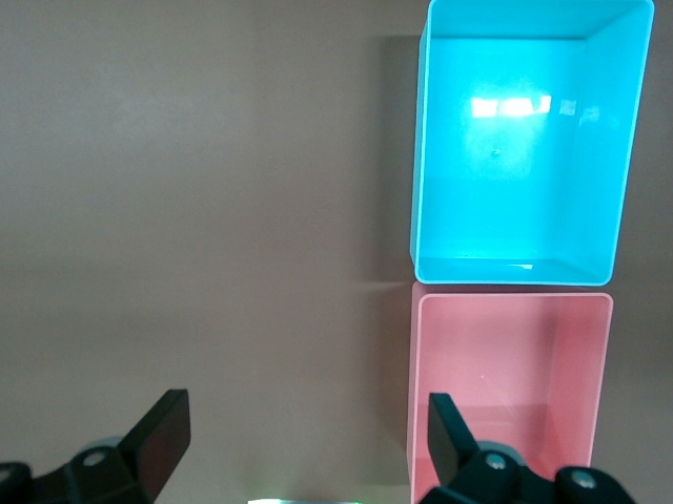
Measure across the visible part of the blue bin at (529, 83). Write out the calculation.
Real span ≈ 24.6 cm
Edge pixels: (417, 135), (631, 146)
Span in the image = √((631 − 417)² + (146 − 135)²) = 214 px
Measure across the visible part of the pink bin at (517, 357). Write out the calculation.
Real span ≈ 24.9 cm
Edge pixels: (409, 392), (598, 401)
Span in the image = √((598 − 409)² + (401 − 392)²) = 189 px
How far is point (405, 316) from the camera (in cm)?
61.0
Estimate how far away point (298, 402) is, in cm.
63.9
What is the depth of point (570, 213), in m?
0.568
